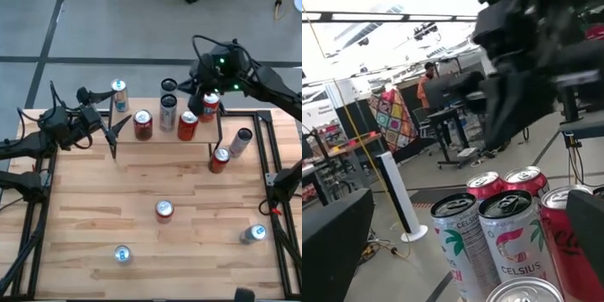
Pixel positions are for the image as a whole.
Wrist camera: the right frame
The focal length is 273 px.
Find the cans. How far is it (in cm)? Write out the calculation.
Pixel: (519, 235)
Edge pixels: (490, 250), (543, 237)
Span in the image = √((543 − 490)² + (250 − 237)²) = 55 px
Actual span ≈ 5.0 cm
Depth = focal length × actual span / span in the image = 273 × 5.0 / 55 = 24.8 cm
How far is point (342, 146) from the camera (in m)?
3.939
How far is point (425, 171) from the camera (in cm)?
479.7
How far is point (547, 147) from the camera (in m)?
3.880
